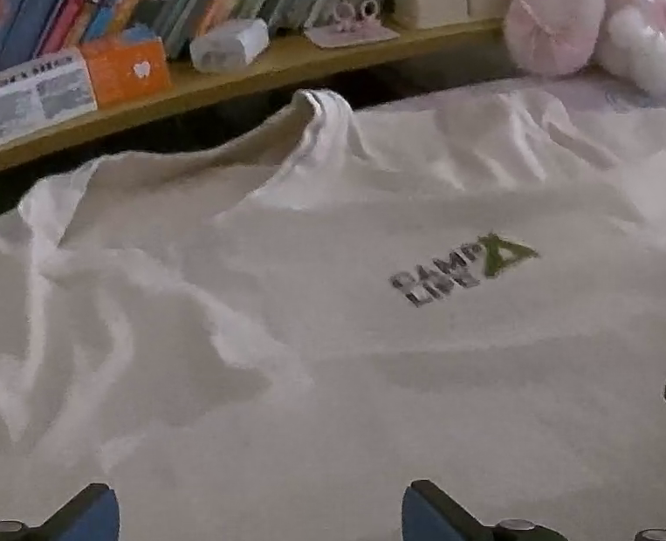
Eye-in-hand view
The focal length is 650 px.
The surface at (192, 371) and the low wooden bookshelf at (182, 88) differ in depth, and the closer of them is the surface at (192, 371).
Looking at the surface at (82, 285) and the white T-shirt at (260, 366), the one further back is the surface at (82, 285).
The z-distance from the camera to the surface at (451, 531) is 10cm.
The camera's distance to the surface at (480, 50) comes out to 53cm.
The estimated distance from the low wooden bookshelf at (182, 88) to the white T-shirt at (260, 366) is 26cm.
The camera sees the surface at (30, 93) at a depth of 41cm.
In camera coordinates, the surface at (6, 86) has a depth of 40cm.
